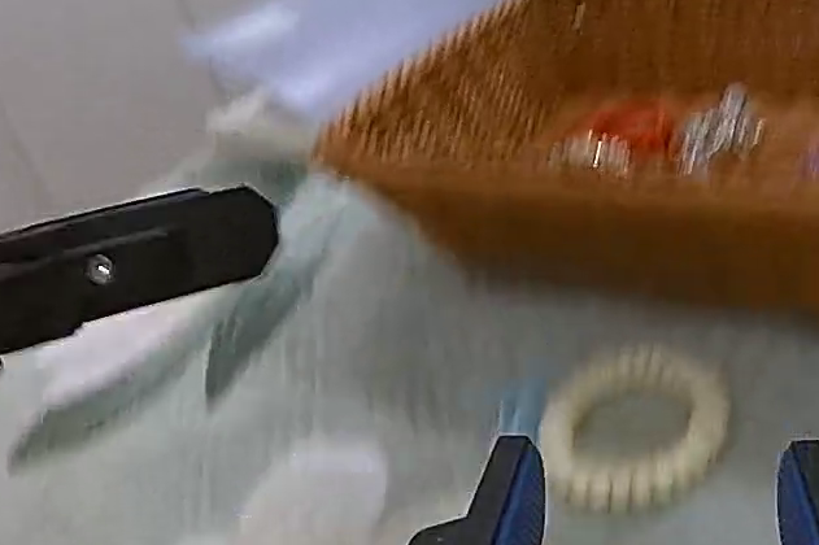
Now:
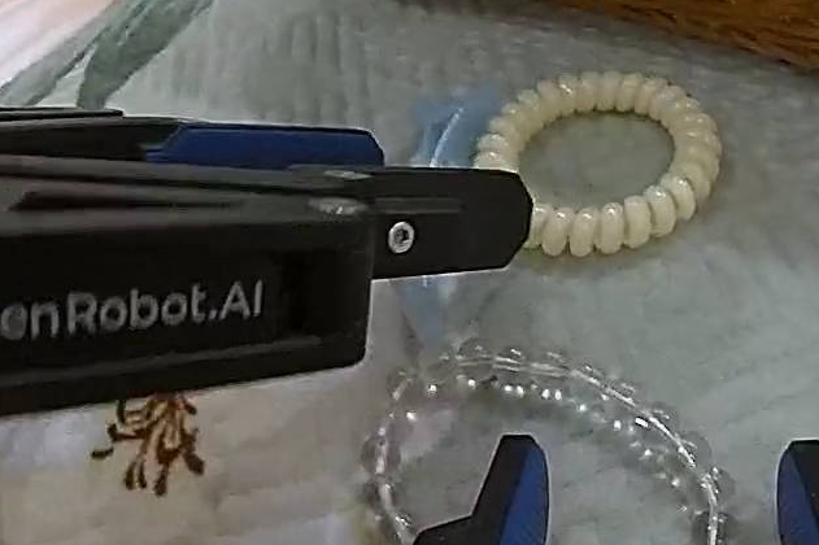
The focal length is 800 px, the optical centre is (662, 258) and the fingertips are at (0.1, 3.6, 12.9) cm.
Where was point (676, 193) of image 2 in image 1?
[694, 448]
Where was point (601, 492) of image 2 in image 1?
out of view
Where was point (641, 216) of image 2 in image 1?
[666, 470]
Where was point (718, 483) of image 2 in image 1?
out of view
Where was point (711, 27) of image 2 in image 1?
[720, 294]
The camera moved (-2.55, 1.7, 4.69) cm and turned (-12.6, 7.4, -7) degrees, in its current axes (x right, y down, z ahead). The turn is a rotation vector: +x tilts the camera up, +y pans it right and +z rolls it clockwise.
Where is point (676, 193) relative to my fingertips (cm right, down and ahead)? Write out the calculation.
In image 1: (694, 448)
Lens distortion: small
Without the rotation = (694, 448) rotated by (12.6, -7.4, 7) degrees = (579, 265)
Shift in x = 579 − 676 = -97 px
Pixels from centre = 579 − 662 = -83 px
Depth = (focal length × move right − pixels from centre × move ahead) ÷ shift = (800 × (-2.55) − (-83) × 4.69) ÷ (-97) = (-2040 − (-389.27)) ÷ (-97) = -1650.73 ÷ (-97) = 17.0 cm
Right of the camera = (x − centre x) × depth ÷ focal length = (676 − 662) × 17.0 ÷ 800 = 0.3 cm
Down from the camera = (y − centre y) × depth ÷ focal length = (193 − 258) × 17.0 ÷ 800 = -1.4 cm
From the fingertips = (right, down, depth) − fingertips = (0.3, -1.4, 17.0) − (0.1, 3.6, 12.9) = (0.2, -5.0, 4.1) cm
Would the fingertips close on that exact spot? no
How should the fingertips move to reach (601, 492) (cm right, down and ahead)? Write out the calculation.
In image 1: out of view, so can't triangulate
Depth by eye ≈ 13.0 cm
Right of the camera = (x − centre x) × depth ÷ focal length = (601 − 662) × 13.0 ÷ 800 = -1.0 cm
Down from the camera = (y − centre y) × depth ÷ focal length = (492 − 258) × 13.0 ÷ 800 = 3.8 cm
From the fingertips = (right, down, depth) − fingertips = (-1.0, 3.8, 13.0) − (0.1, 3.6, 12.9) = (-1.1, 0.2, 0.1) cm
Would the fingertips close on that exact spot? yes
